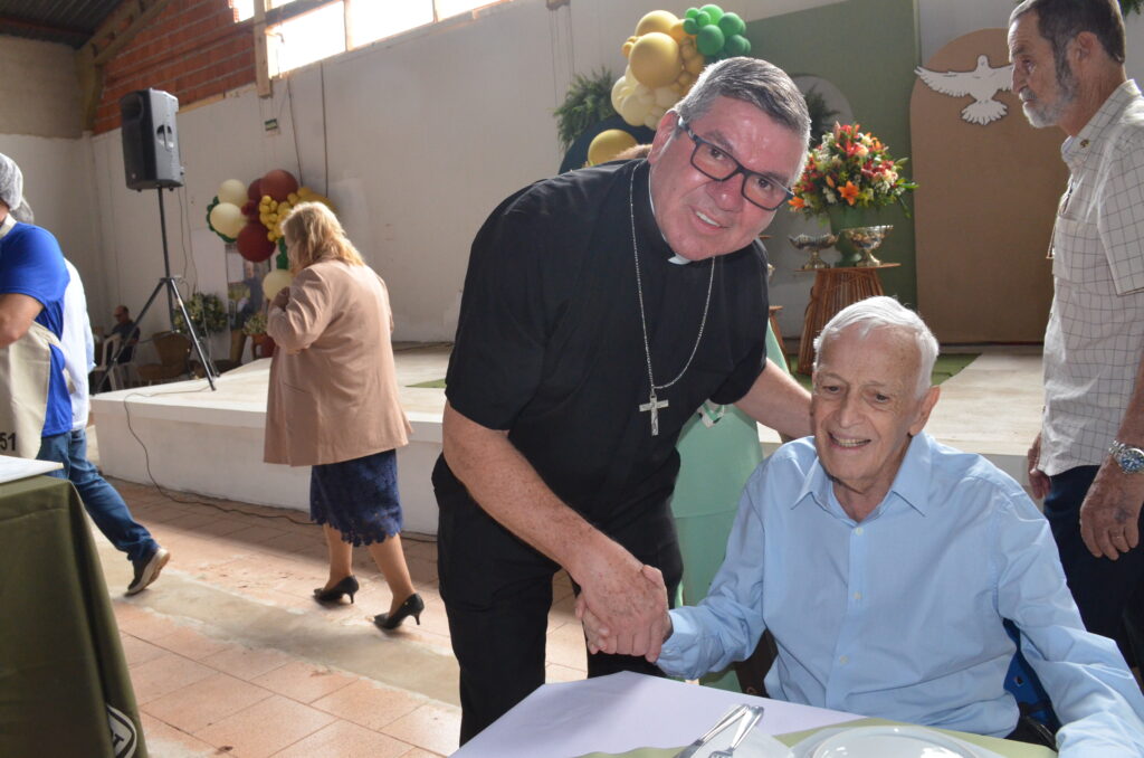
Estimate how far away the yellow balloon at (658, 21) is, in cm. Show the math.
Edges: (636, 25), (682, 22)
Real span: about 29.6 cm
Span in pixels = sqrt((682 - 636)^2 + (25 - 22)^2) = 46 px
Focal length: about 880 px
Depth = focal length * real span / span in pixels = 880 * 29.6 / 46 = 566.3 cm
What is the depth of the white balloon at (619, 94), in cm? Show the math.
Edges: (624, 75), (613, 108)
Real span: about 23.8 cm
Span in pixels = sqrt((624 - 613)^2 + (108 - 75)^2) = 35 px
Depth = focal length * real span / span in pixels = 880 * 23.8 / 35 = 598.4 cm
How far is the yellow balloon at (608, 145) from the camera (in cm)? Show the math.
Edges: (587, 155), (636, 141)
Real span: about 33.6 cm
Span in pixels = sqrt((636 - 587)^2 + (155 - 141)^2) = 51 px
Depth = focal length * real span / span in pixels = 880 * 33.6 / 51 = 579.8 cm
